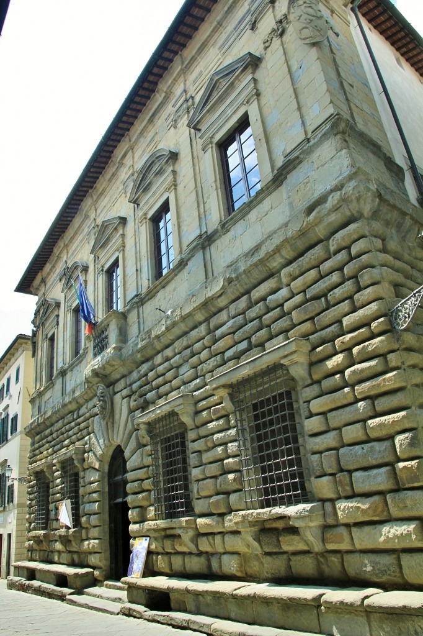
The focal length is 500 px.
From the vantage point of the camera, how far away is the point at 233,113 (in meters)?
7.75

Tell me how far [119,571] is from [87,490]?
67.3 inches

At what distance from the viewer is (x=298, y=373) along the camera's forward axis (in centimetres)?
543

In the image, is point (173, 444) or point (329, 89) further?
point (173, 444)

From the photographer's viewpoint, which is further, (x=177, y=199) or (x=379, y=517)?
(x=177, y=199)

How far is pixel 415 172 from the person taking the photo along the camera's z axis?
22.7 ft

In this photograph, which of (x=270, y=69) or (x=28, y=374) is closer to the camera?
(x=270, y=69)

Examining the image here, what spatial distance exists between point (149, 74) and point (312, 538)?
8.83 meters

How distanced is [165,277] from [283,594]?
5.34m

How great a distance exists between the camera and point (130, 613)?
24.1ft

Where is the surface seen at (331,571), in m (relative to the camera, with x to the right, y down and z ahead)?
(1.16, 2.45, 4.88)

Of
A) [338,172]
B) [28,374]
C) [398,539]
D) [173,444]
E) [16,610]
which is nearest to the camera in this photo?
[398,539]

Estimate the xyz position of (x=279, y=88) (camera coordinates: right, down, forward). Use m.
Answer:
(0.93, -3.13, 6.88)

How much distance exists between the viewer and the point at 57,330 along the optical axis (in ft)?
49.3

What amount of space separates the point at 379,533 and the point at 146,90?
923 cm

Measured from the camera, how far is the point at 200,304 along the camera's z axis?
7.31 m

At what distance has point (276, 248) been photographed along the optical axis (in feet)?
19.9

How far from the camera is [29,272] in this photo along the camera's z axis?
55.6ft

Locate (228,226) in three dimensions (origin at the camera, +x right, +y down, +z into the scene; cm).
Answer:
(25, -133, 732)

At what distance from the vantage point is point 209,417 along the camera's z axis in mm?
6832

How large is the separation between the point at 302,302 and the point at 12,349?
20355mm

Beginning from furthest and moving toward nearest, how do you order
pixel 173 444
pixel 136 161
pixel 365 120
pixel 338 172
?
pixel 136 161 > pixel 173 444 > pixel 365 120 > pixel 338 172

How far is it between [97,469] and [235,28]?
8455 millimetres
